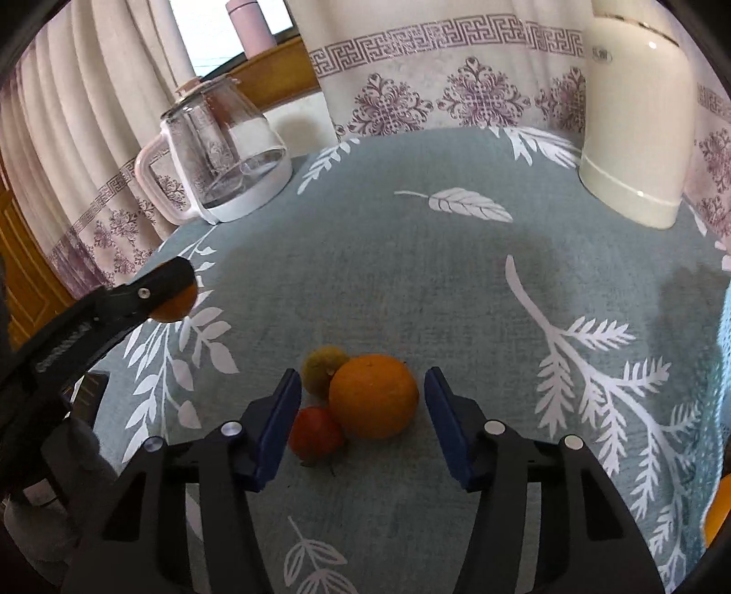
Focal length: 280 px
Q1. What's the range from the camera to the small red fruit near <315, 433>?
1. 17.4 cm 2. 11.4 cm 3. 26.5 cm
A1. 2

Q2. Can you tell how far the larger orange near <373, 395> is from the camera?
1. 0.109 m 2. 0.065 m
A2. 1

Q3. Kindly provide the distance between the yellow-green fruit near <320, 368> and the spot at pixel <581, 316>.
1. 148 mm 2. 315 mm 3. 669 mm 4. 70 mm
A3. 1

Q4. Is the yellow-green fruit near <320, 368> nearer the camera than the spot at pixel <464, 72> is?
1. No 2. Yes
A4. 2

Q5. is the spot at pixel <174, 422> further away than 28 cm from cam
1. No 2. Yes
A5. 1

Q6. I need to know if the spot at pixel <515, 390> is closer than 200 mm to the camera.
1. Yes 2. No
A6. 1

